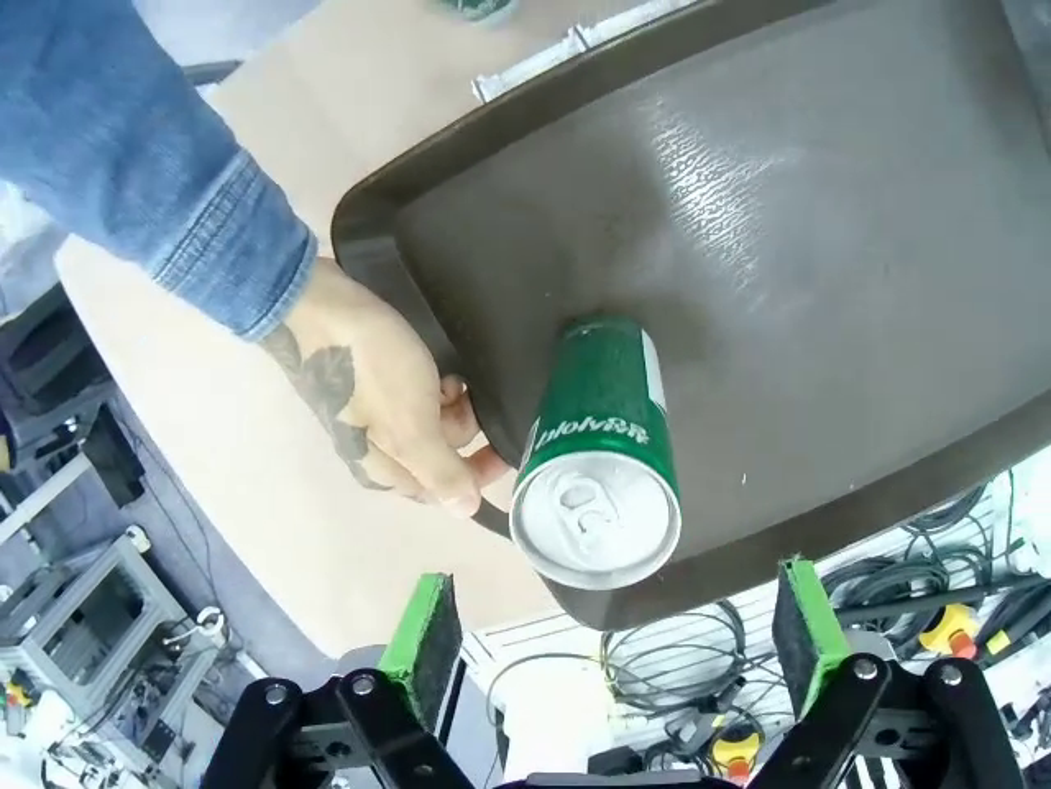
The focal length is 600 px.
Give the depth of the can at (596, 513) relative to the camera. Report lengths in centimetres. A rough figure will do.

17 cm.

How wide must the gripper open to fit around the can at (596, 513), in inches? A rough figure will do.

2 in.

